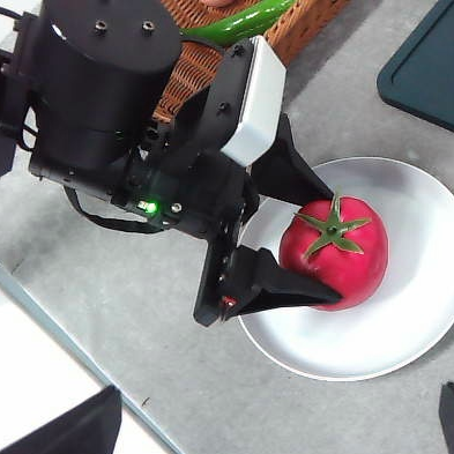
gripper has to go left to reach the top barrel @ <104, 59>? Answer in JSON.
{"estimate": true}
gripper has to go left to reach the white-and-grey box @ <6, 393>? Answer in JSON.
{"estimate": true}
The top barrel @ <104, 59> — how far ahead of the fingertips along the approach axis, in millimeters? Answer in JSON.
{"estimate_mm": 123}
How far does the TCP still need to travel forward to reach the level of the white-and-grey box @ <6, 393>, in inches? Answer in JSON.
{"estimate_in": 11.6}
